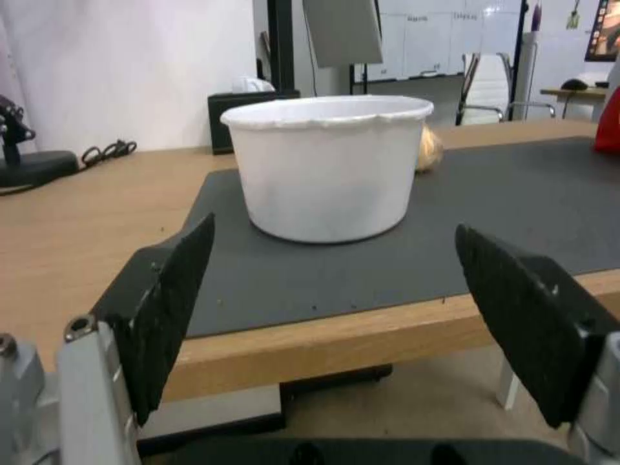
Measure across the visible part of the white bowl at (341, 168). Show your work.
Real size ~ 17.5 cm
Opposite edges: (240, 175), (415, 164)
Size in the image = sqrt((415 - 240)**2 + (175 - 164)**2) = 175 px
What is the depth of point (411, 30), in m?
2.721
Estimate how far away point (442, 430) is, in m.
1.069
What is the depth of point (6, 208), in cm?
45.1
